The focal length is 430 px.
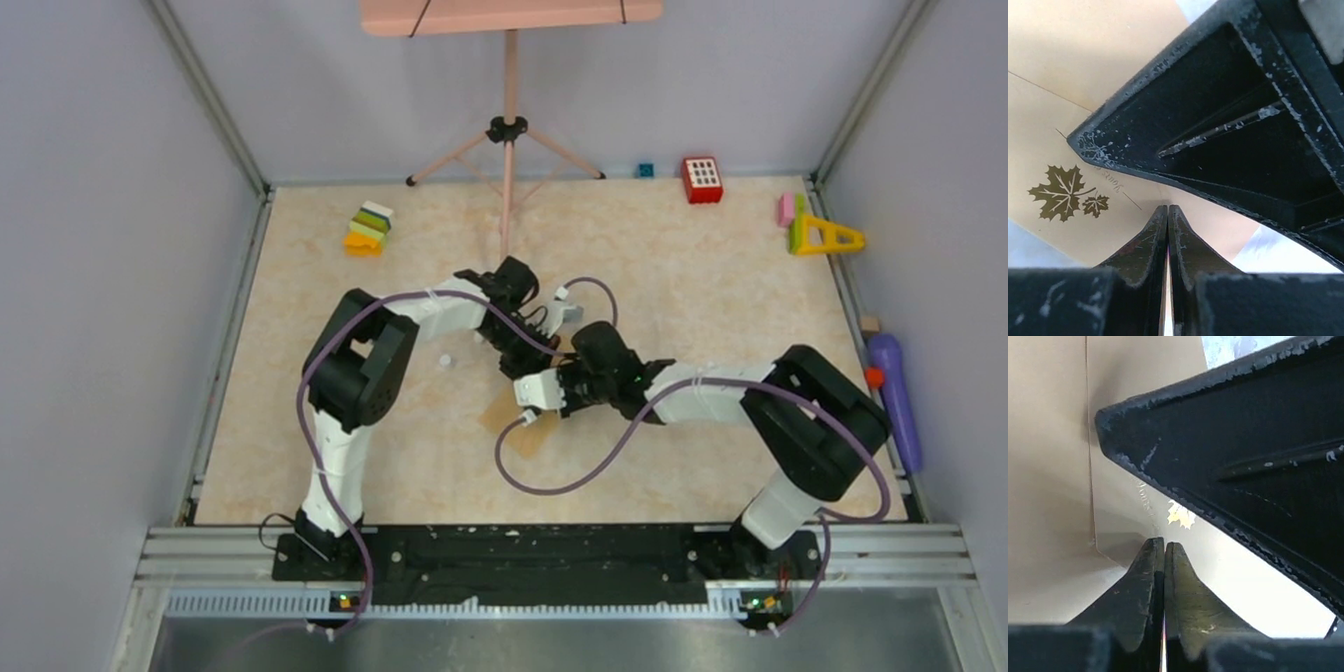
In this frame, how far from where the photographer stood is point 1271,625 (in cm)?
23.9

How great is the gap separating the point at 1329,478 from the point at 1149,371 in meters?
0.063

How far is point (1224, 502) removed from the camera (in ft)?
0.327

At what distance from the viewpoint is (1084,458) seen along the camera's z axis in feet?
0.399

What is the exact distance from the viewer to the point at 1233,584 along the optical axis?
0.198m

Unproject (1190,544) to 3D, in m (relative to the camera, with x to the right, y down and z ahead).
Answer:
(0.005, 0.016, 0.167)

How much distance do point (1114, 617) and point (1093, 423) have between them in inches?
2.33

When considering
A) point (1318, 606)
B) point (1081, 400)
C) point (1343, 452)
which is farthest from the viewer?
point (1318, 606)

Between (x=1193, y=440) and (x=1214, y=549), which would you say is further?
(x=1214, y=549)

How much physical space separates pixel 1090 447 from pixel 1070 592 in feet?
0.158

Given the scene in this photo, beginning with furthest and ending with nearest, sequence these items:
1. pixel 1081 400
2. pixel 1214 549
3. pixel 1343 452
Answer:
pixel 1214 549, pixel 1081 400, pixel 1343 452

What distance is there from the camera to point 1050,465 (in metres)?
0.115

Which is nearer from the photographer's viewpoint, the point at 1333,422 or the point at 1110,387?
the point at 1333,422

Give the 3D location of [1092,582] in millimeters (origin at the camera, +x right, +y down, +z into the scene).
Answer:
(-28, 26, 142)

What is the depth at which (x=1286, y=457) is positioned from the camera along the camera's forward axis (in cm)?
9.0

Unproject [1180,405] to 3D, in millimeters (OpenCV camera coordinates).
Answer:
(1, -23, 100)

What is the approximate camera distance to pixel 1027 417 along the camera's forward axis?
0.349 feet

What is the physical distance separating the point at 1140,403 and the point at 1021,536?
0.050 m

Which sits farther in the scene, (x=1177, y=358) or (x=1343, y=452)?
(x=1177, y=358)

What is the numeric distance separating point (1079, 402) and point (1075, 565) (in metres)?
0.051

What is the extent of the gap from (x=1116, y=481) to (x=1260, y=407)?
5.6 centimetres

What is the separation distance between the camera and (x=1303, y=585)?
0.090m

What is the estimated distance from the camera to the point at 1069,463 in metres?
0.119
